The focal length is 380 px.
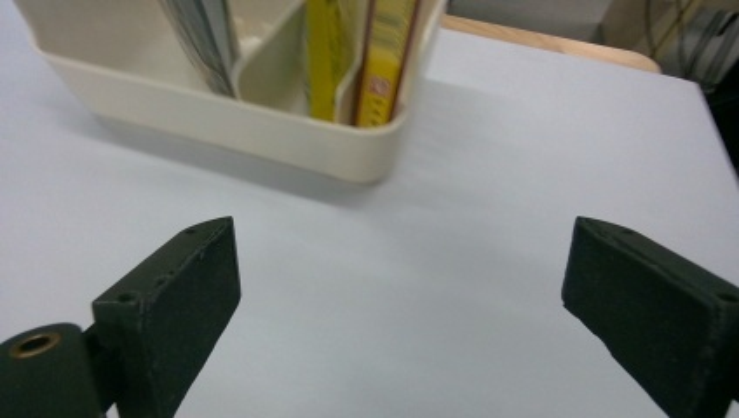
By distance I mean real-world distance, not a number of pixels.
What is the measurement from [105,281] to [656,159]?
1.112ft

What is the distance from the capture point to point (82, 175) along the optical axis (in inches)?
8.78

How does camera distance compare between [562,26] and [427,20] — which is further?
[562,26]

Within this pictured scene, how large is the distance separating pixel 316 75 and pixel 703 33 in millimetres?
1646

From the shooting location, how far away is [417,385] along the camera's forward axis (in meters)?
0.161

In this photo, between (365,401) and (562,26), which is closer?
(365,401)

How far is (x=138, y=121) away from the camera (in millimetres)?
233

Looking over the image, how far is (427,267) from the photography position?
196mm

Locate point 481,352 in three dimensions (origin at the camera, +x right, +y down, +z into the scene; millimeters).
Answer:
(51, 65, 171)

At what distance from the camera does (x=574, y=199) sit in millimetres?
230

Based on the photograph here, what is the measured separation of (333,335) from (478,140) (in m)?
0.162

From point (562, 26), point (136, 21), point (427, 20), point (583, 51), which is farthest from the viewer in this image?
point (562, 26)

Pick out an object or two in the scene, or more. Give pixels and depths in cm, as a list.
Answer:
- bin (262, 122): 19.6 cm
- yellow packs (382, 53): 18.5 cm

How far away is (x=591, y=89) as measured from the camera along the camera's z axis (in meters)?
0.302

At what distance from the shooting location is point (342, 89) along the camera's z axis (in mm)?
187

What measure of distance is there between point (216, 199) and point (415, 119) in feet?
0.469

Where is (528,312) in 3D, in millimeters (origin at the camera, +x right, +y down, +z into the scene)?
(78, 51, 184)

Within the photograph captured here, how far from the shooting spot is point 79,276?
18.4cm
